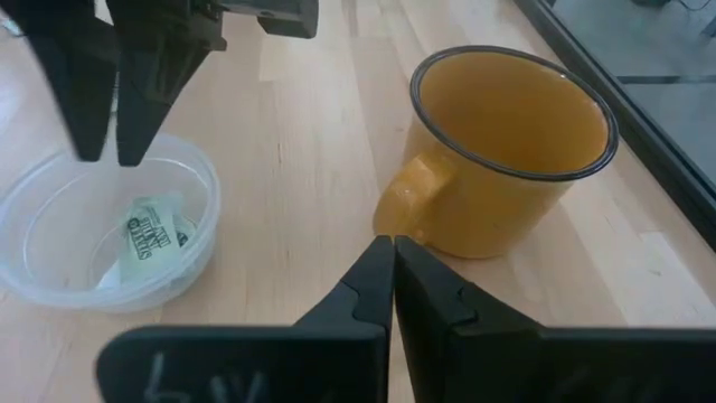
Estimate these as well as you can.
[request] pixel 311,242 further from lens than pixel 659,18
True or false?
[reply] false
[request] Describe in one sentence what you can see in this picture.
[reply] A mustard-orange mug with a dark rim and a round clear plastic container holding a small printed packet sit on a light wooden surface, with black gripper fingers in front of them.
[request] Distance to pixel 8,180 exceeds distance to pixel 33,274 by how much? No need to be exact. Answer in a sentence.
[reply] The distance from the camera to pixel 8,180 exceeds that to pixel 33,274 by 3 inches.
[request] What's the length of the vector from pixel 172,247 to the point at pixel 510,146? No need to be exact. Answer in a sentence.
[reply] The real-world distance between pixel 172,247 and the point at pixel 510,146 is approximately 9 inches.
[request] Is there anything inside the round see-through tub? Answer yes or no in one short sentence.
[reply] Yes, there is a small packet with dark printing in it.
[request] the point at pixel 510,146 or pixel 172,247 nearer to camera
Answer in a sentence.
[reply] Checking the point at pixel 510,146 against pixel 172,247, the one with less depth is pixel 172,247.
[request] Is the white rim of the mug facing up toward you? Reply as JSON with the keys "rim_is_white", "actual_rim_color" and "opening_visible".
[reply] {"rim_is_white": false, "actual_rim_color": "dark grey or black", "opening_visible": true}
